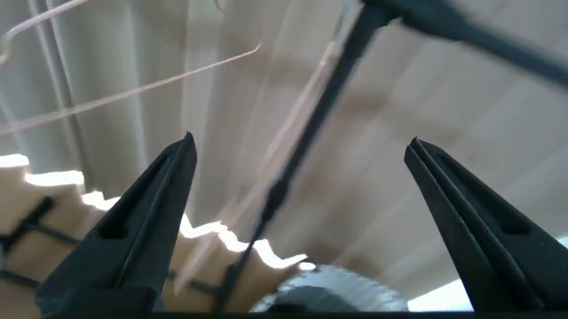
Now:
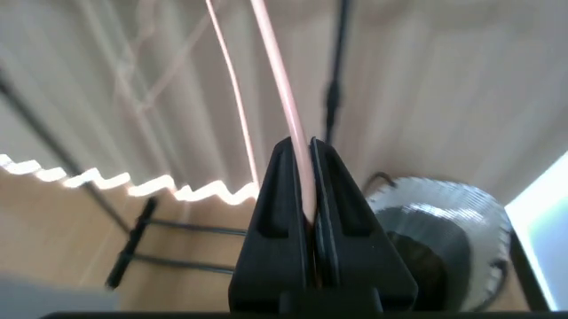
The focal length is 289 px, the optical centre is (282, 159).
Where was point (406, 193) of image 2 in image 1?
[328, 278]
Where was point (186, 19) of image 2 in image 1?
[148, 33]
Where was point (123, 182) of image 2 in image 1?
[18, 165]
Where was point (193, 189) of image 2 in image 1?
[106, 197]
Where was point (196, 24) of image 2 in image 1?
[159, 42]
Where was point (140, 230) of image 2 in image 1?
[16, 237]
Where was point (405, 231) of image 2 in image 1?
[317, 306]
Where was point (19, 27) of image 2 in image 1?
out of view
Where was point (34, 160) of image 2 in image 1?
out of view
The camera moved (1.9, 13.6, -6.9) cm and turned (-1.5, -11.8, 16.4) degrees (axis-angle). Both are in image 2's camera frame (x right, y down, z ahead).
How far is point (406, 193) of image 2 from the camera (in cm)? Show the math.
Same point in image 1: (328, 278)
Lens distortion: small
Corrected for the turn = (328, 278) rotated by (1.5, 11.8, -16.4) degrees = (424, 250)
Shift in y = 250 - 193 = 57 px
Pixels from centre = 250 - 159 = 91 px
Depth = (focal length · move down - pixels from centre · move ahead) / shift = (289 · 13.6 - 91 · (-6.9)) / 57 = (3930.4 - (-627.9)) / 57 = 4558.3 / 57 = 80.0 cm
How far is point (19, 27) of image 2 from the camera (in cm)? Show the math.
Same point in image 1: out of view, so can't triangulate
Estimated depth ≈ 70.0 cm
